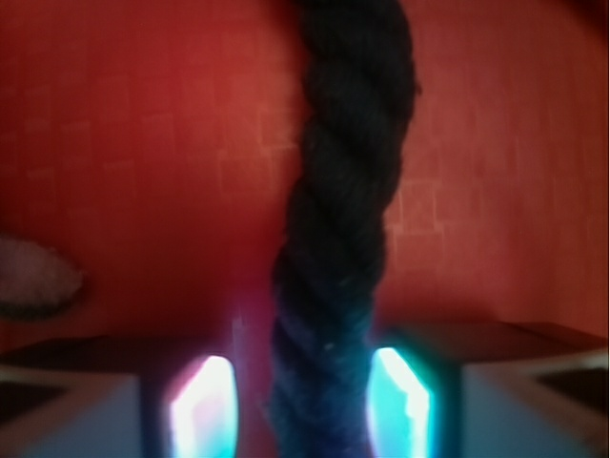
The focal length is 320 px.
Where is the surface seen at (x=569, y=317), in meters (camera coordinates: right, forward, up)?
(0.067, 0.069, -0.020)

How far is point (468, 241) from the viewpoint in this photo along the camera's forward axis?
6.7 cm

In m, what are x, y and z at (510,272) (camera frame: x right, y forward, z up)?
(0.049, 0.068, -0.009)

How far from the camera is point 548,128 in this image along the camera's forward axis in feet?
0.215

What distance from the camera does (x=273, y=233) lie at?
0.068 m

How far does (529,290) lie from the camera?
6.8cm

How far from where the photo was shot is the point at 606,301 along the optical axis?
0.069m

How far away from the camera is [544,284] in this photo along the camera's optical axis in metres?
0.068

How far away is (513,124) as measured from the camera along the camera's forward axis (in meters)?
0.066

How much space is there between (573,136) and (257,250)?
0.077 meters

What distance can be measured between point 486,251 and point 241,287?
0.054 meters

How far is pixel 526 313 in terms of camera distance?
68mm
